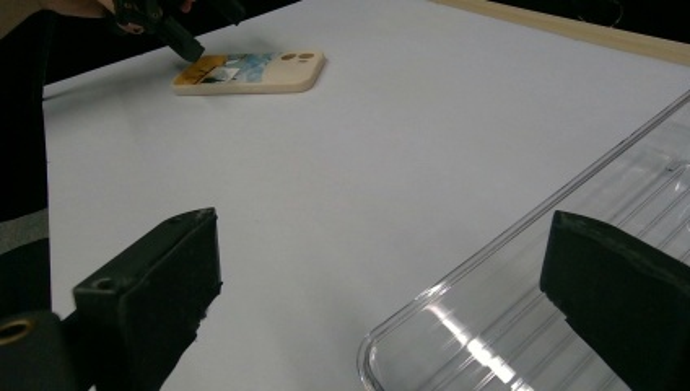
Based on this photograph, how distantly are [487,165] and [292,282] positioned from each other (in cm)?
15.4

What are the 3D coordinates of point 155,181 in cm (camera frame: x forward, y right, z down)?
(29.5, -15.8, -1.1)

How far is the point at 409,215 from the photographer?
0.742 ft

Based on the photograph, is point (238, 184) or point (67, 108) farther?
point (67, 108)

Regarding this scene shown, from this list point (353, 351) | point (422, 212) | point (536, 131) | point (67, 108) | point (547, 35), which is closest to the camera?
point (353, 351)

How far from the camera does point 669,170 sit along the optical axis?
0.217 metres

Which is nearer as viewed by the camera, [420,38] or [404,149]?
[404,149]

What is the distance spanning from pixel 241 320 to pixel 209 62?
341 mm

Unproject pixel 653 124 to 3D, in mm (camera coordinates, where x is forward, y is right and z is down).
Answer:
(239, 210, -48)

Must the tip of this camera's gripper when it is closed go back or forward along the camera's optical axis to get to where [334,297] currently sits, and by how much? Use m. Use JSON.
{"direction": "forward", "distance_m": 0.083}

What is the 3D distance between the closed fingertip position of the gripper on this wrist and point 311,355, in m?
0.099

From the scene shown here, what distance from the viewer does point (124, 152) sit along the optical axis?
33.5cm

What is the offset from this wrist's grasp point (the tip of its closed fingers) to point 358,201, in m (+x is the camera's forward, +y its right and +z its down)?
(0.130, 0.001, -0.002)

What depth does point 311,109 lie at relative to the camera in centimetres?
33.2

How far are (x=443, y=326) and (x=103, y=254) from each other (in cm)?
23.0

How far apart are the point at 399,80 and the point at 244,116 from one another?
0.507 ft

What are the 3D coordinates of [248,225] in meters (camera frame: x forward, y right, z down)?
(0.243, -0.066, 0.021)

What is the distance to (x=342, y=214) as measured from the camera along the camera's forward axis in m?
0.236

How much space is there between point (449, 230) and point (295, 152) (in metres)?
0.142

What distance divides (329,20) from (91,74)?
342 mm

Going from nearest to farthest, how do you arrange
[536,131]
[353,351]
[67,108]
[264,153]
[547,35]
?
[353,351]
[536,131]
[264,153]
[547,35]
[67,108]

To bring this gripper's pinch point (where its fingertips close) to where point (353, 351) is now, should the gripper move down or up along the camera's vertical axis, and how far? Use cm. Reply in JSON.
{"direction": "down", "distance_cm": 7.0}

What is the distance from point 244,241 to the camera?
0.234 metres

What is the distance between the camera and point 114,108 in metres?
0.405

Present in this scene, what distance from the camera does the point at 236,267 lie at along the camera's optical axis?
220mm

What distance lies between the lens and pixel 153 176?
30.0 cm

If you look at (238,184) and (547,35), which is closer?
(238,184)
